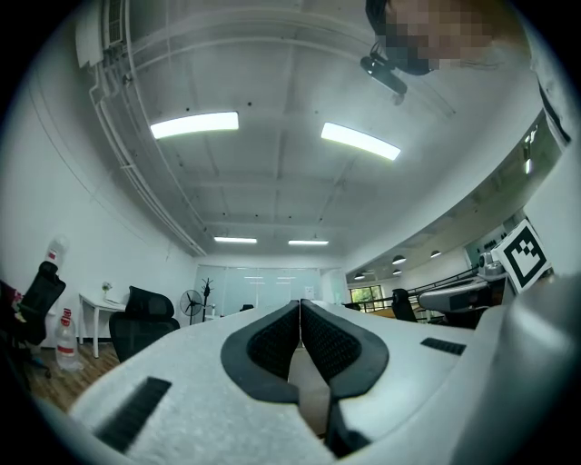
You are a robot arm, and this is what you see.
Q: What is the direct line distance between the spot at column 418, row 184 and the spot at column 284, row 174? In feet, please. Number only.
A: 9.9
Q: Compute the depth difference, the spot at column 364, row 192 minus the spot at column 286, row 155. In feet, please. Number only.
A: 3.3
Q: Depth to the spot at column 200, row 143, please. In feet, please. Number only.
A: 7.0
Q: Am I right that the spot at column 418, row 184 is closer to the camera than the spot at column 312, row 227, or not?
A: Yes
Q: Find the distance between the spot at column 284, row 174 and the camera. In feet, please. Number only.
A: 10.0
Q: camera to the spot at column 213, row 136 distance pls
In feet, please. Number only.
A: 6.8
Q: Kindly provide the distance between the spot at column 286, row 155 and the spot at column 213, row 136. In feet, please. Number only.
A: 4.9
